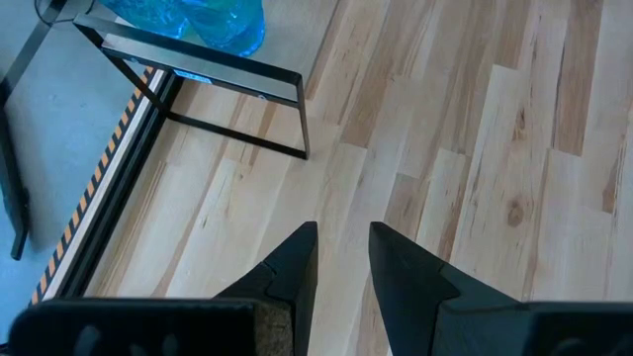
- which is deeper the spot at pixel column 363, row 222 or the spot at pixel column 121, row 104
Tell me briefly.
- The spot at pixel column 121, row 104, I'd say.
- So how far away from us is the spot at pixel column 362, row 206 in this picture in centimeters? Tell me briefly.
- 40.1 cm, roughly.
- Estimate the camera's range to the spot at pixel column 274, row 155. Answer in centimeters. Tell me briefly.
- It's roughly 42.0 cm from the lens.
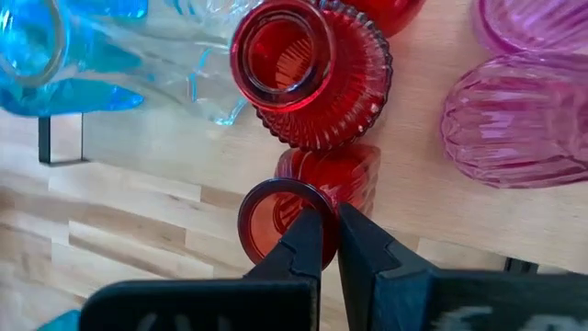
- which is deeper the spot at pixel column 189, row 193 or the spot at pixel column 407, row 105
Tell me briefly.
- The spot at pixel column 189, row 193, I'd say.
- So how far away from us is the spot at pixel column 295, row 51 in this picture in centimeters? Tell me briefly.
- 10.1 cm, roughly.
- Estimate the camera's range to the spot at pixel column 118, row 79. Answer in centimeters. Tell me briefly.
- It's roughly 14.4 cm from the lens.
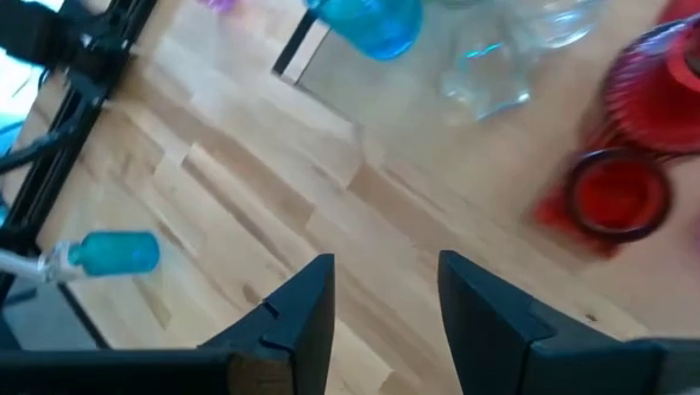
- which is deeper the spot at pixel column 363, row 85 or the spot at pixel column 258, row 38
Tell me briefly.
- The spot at pixel column 258, row 38, I'd say.
- So how far away from us is the spot at pixel column 290, row 378 in this picture in centimeters? Tell me briefly.
- 5.6 cm, roughly.
- Estimate the camera's range to the spot at pixel column 183, row 193. Answer in centimeters. Tell me briefly.
- It's roughly 58.2 cm from the lens.
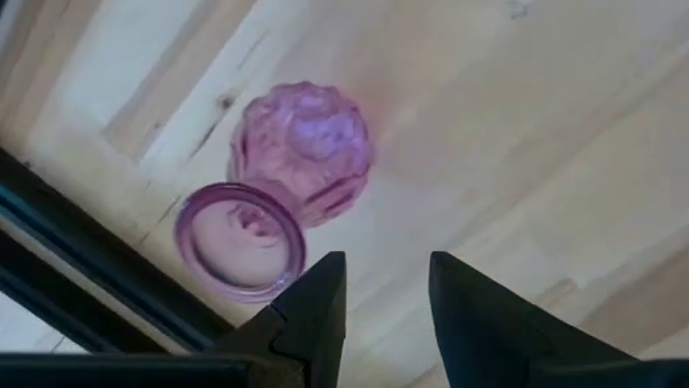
- which is deeper the spot at pixel column 673, row 79 or the spot at pixel column 129, row 91
Tell me briefly.
- The spot at pixel column 129, row 91, I'd say.
- So how far away from us is the spot at pixel column 490, row 156 in this picture in centimeters? Tell me briefly.
- 20.8 cm, roughly.
- Estimate the camera's range to the spot at pixel column 400, row 310. Answer in centimeters. Tell me briefly.
- It's roughly 25.3 cm from the lens.
